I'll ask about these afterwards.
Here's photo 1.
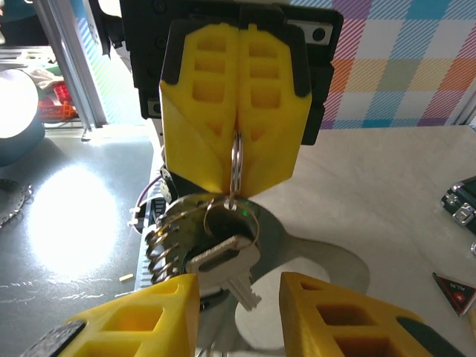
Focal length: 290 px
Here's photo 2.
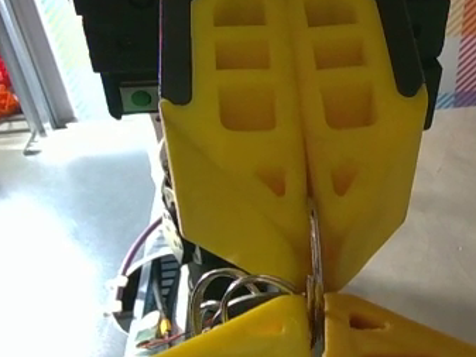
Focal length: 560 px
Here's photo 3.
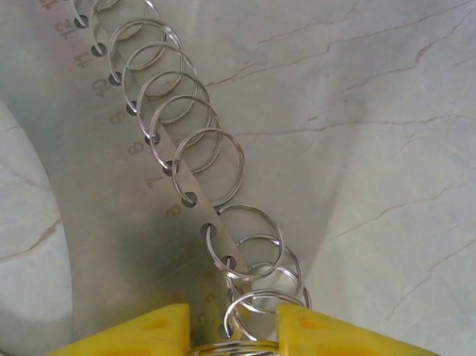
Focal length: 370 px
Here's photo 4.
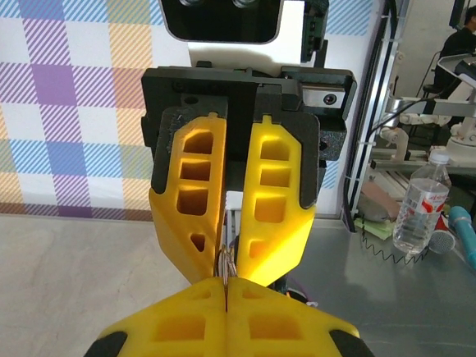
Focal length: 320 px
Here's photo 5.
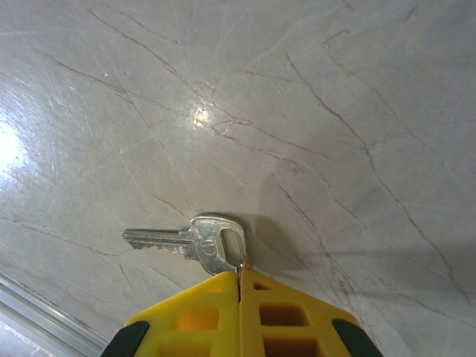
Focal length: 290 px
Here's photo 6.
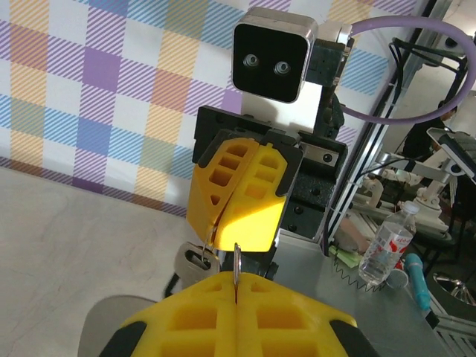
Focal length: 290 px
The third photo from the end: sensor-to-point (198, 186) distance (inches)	4.5
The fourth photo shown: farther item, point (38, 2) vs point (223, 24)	point (38, 2)
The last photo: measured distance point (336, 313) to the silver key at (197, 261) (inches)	3.3
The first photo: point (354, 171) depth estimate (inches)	25.8
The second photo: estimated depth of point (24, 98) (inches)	29.1
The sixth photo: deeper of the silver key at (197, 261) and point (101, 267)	point (101, 267)
